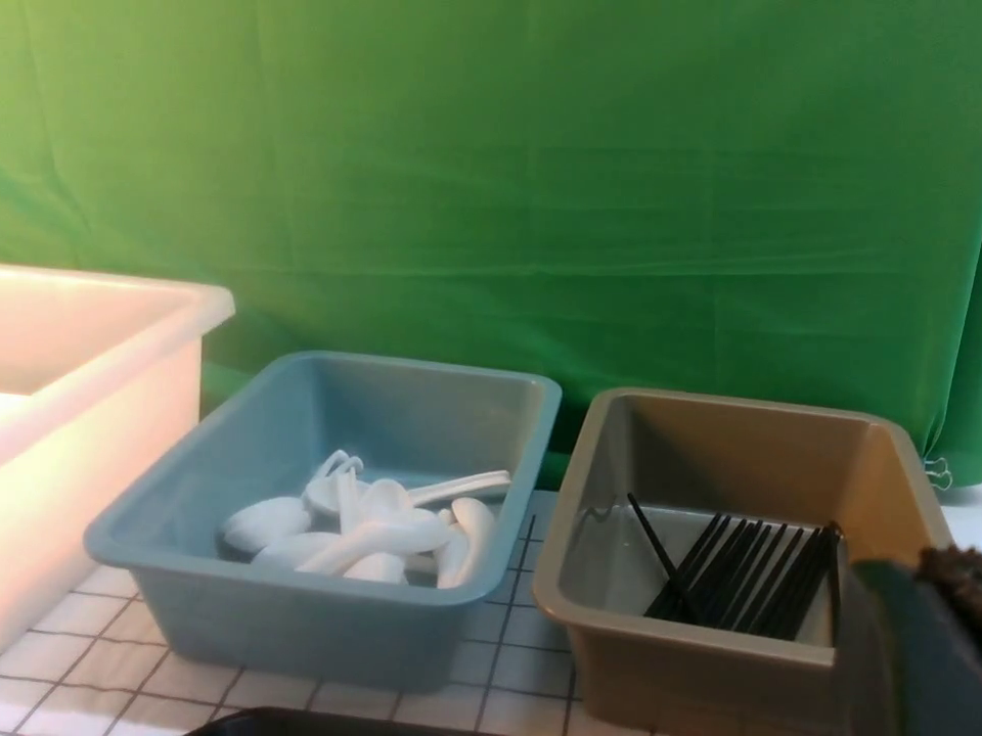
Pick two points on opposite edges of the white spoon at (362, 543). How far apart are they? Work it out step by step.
True size ≈ 8.7 cm
Edge pixels: (312, 557), (443, 523)
Size in pixels = √((443 - 312)² + (557 - 523)²) = 135 px
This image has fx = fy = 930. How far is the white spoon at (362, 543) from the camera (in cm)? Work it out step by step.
Distance from the camera = focal length × true size / size in pixels = 930 × 8.7 / 135 = 59.9 cm
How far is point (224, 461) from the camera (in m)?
0.627
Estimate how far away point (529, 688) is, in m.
0.550
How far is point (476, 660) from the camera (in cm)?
57.1
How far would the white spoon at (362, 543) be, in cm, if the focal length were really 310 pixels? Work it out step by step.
Distance from the camera = focal length × true size / size in pixels = 310 × 8.7 / 135 = 20.0 cm
